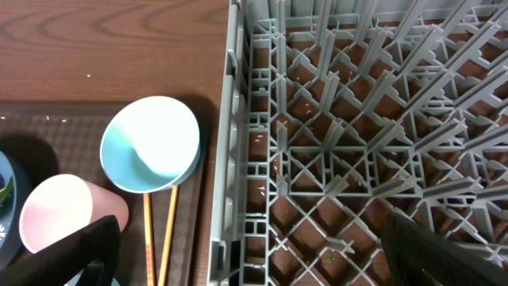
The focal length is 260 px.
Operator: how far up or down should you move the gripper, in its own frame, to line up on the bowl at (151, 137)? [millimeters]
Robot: down 67
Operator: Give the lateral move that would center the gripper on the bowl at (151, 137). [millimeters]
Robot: left 136
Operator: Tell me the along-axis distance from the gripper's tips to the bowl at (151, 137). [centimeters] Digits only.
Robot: 24.2
